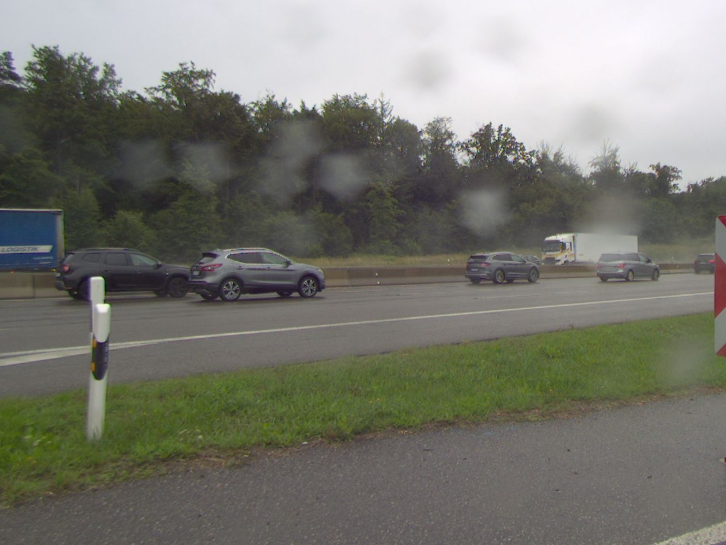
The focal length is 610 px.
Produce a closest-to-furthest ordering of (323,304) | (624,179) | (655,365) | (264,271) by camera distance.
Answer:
(624,179) < (655,365) < (323,304) < (264,271)

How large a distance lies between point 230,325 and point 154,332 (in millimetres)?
1207

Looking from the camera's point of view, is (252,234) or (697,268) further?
(252,234)

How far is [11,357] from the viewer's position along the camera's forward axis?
7566mm

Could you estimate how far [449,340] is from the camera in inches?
312

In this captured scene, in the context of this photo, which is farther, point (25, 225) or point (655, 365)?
point (25, 225)

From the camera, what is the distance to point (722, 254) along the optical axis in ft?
13.8

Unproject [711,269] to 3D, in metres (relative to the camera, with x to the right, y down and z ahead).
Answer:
(2.56, -0.02, 4.28)

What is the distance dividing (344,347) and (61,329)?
5867 mm

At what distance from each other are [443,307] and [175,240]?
2438 inches

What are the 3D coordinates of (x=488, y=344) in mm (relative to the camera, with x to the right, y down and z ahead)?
(1643, 896, 7918)

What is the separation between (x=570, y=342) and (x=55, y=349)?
22.0 feet

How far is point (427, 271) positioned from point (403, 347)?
25.6 meters

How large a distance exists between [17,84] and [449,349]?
287 ft

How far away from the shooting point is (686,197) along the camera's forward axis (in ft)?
14.2

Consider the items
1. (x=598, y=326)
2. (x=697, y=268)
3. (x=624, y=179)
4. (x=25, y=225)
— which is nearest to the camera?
(x=697, y=268)

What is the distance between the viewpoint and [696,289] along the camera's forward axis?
14.2ft

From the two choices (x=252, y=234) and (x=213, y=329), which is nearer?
(x=213, y=329)

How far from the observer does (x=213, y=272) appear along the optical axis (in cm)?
1876

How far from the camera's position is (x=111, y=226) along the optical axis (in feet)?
225

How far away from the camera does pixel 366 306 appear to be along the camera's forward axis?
14.0m

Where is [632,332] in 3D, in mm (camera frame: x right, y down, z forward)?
(4237, 918, 9330)

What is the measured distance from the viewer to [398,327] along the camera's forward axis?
374 inches
